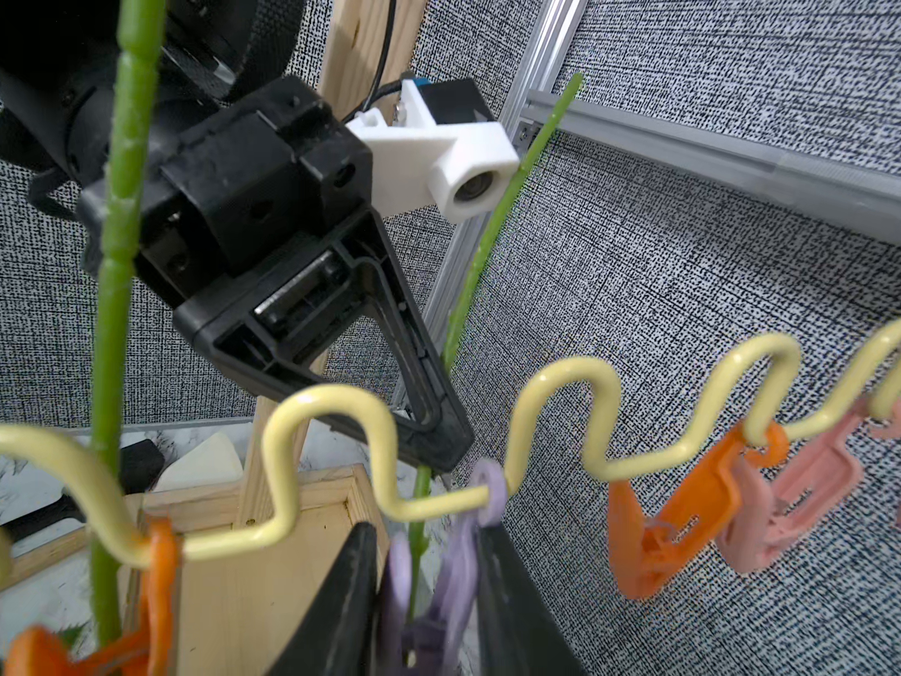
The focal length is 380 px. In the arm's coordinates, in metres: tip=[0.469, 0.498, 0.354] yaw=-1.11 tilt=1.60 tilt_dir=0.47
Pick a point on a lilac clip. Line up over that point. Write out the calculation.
Lilac clip: at (461, 570)
Where the gripper would land: (427, 544)
Offset right in the picture ≈ 0.005 m
Offset up in the picture ≈ -0.009 m
Picture right, in the arm's axes = (cos(yaw), sin(yaw)) = (cos(-1.11), sin(-1.11)) = (0.445, -0.896)
Picture up, in the arm's axes = (-sin(yaw), cos(yaw)) = (0.896, 0.445)
Move = offset right * picture right + offset up * picture up = 0.005 * (0.445, -0.896) + (-0.009) * (0.896, 0.445) = (-0.006, -0.008) m
Goal = tip + move = (0.469, 0.498) + (-0.006, -0.008) = (0.463, 0.490) m
Length of the move = sqrt((-0.006)^2 + (-0.008)^2) = 0.010 m
Lined up already (within 0.02 m)? 0.010 < 0.02, so yes
